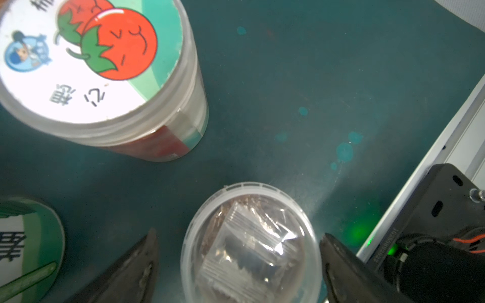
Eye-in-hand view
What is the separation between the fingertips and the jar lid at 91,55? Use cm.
10.9 centimetres
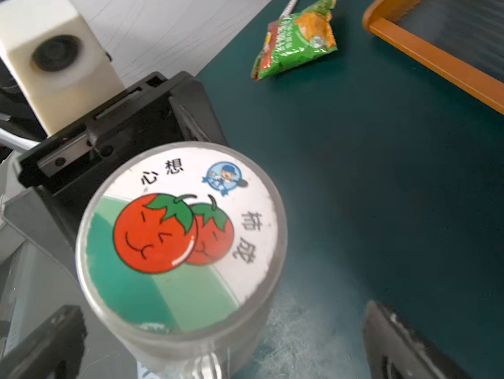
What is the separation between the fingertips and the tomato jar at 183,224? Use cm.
3.2 centimetres
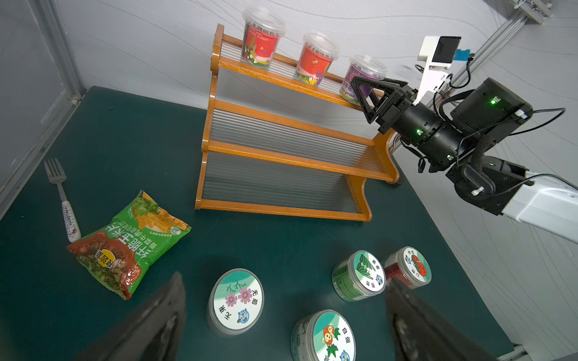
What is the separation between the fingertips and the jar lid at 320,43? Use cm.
36.5 centimetres
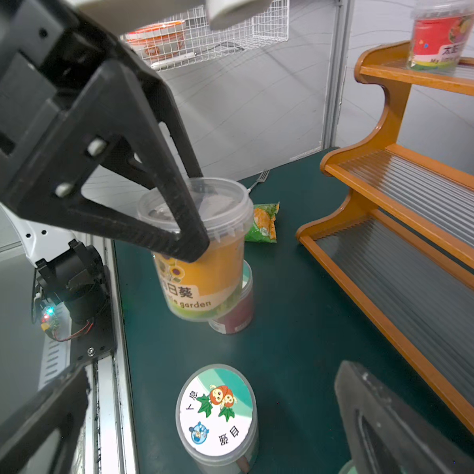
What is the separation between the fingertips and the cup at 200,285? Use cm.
6.3 centimetres
